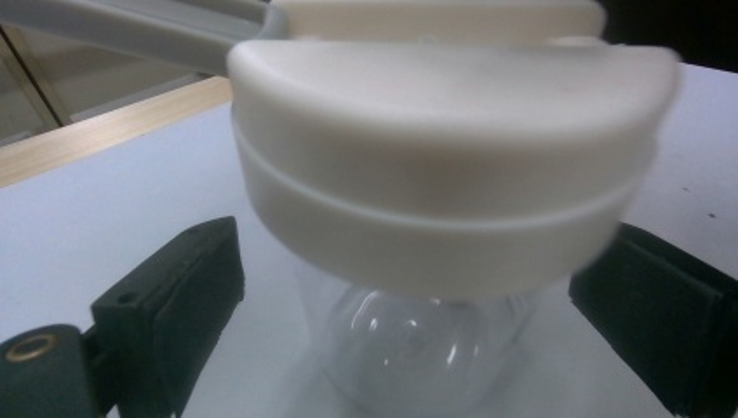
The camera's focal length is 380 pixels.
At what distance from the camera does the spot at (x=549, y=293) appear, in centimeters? About 16.7 cm.
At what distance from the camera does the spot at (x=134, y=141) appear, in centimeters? About 25.5 cm.
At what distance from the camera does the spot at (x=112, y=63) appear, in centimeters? About 119.2 cm.
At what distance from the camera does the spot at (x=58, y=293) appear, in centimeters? About 16.6 cm.
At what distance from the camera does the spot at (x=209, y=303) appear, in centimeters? About 7.7 cm.
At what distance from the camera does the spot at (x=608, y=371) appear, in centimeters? About 14.1 cm.
